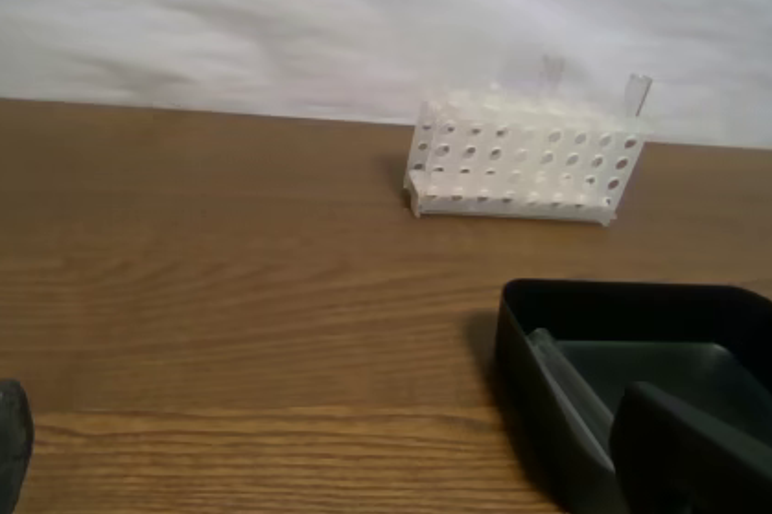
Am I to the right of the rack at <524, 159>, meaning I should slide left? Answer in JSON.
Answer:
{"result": false}
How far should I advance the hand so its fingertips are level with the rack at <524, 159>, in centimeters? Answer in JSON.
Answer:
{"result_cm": 38.2}
